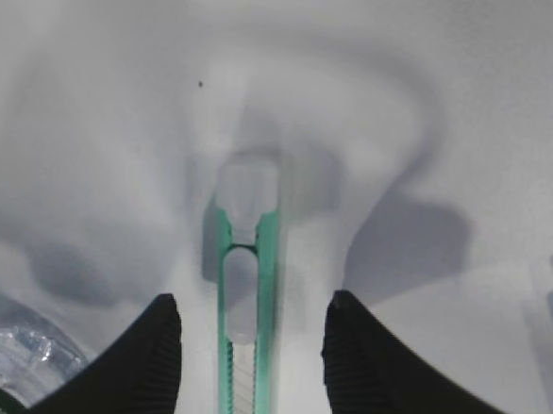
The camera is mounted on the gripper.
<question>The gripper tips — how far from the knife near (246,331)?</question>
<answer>1.0 centimeters</answer>
